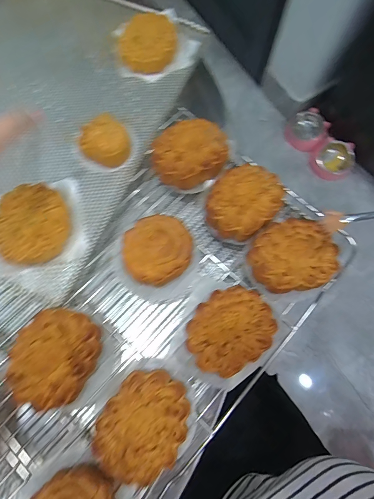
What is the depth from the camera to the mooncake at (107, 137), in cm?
37.2
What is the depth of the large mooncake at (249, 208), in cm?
34.7
